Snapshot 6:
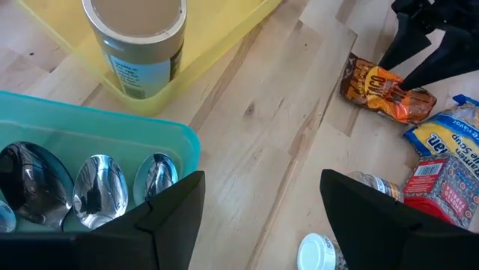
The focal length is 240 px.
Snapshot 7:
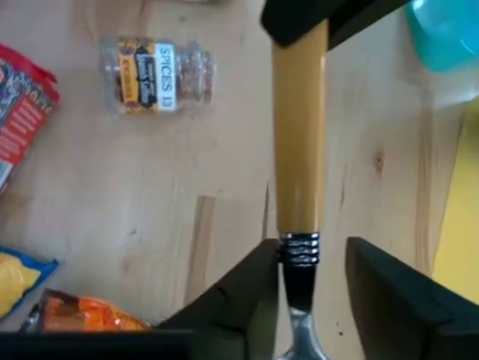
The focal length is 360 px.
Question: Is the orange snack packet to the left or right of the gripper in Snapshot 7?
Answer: left

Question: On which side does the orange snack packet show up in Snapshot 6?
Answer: right

